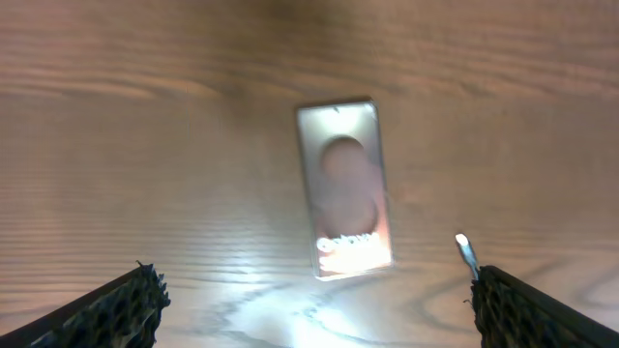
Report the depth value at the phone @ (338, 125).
The depth is 30.0 centimeters.
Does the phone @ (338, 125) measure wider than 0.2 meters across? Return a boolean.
False
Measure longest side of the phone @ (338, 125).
Best guess, 17.2 centimeters.
